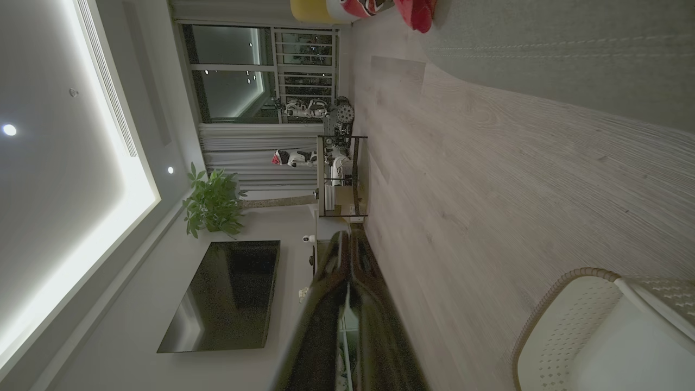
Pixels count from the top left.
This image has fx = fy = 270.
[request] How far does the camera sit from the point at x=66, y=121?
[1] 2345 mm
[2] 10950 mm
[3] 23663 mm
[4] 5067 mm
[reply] 1
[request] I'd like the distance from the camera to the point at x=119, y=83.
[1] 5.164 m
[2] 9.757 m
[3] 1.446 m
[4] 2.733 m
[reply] 4
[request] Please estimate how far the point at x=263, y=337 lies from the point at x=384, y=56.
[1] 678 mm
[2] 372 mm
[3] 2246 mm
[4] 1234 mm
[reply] 3
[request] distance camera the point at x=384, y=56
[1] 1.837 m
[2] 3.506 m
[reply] 1
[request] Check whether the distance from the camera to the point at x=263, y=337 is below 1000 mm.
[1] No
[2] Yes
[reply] 1
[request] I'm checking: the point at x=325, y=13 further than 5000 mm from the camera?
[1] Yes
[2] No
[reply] 2
